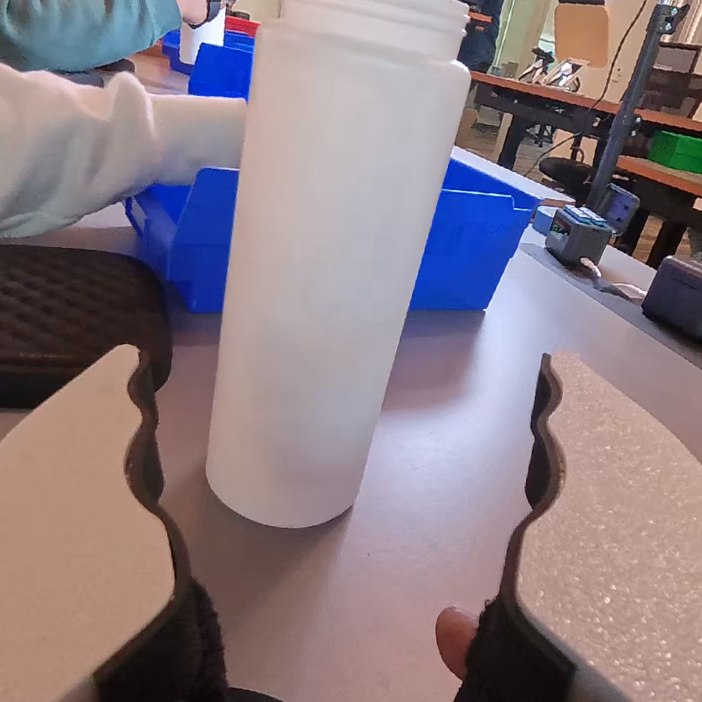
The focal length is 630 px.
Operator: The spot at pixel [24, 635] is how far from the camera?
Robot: 6.6 cm
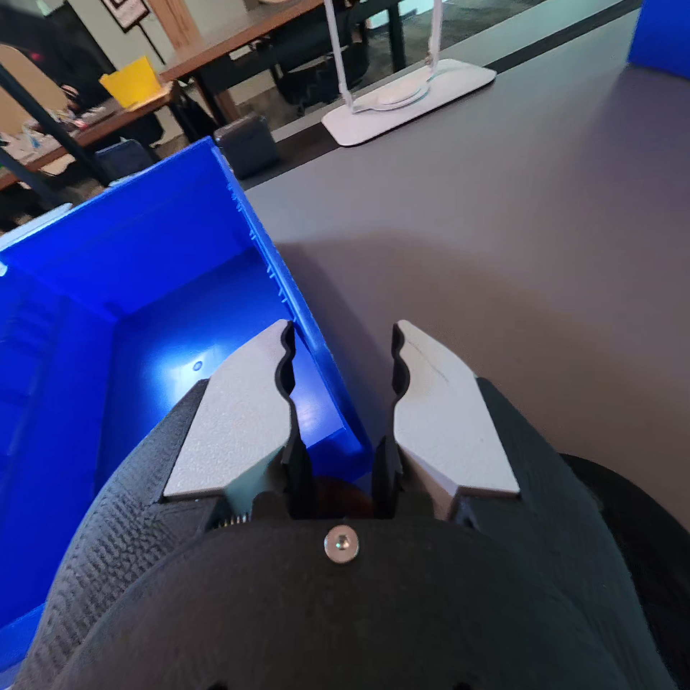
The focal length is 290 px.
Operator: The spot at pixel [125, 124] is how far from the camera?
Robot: 128.8 cm
